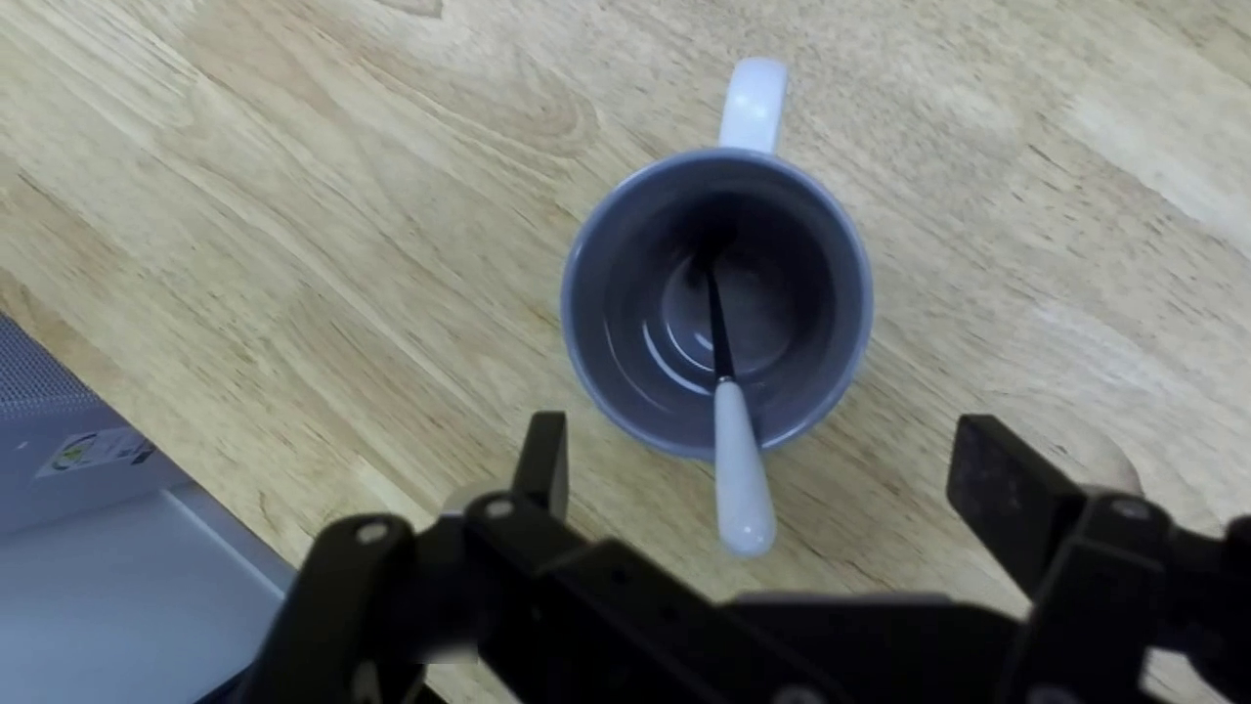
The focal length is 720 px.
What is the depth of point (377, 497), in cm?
35.3
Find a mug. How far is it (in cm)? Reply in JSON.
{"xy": [606, 322], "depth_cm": 22.7}
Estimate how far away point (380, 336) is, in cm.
34.8
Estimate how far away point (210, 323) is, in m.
0.36
